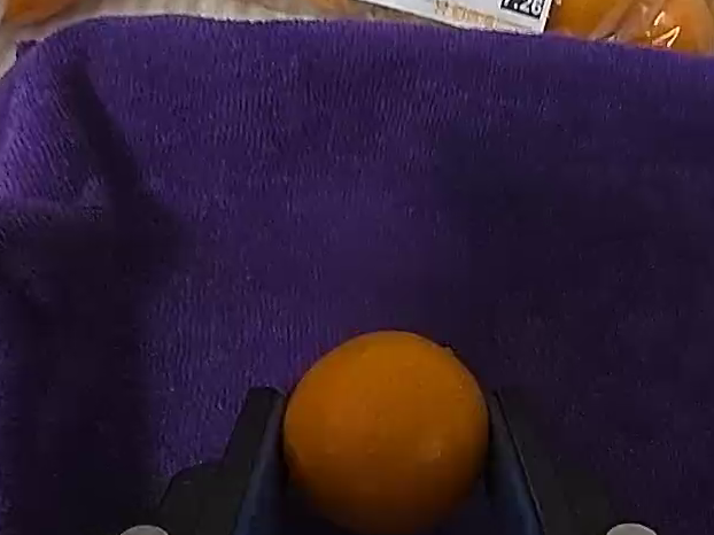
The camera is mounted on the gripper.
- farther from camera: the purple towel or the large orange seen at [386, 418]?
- the purple towel
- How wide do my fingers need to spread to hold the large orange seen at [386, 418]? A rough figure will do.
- 33mm
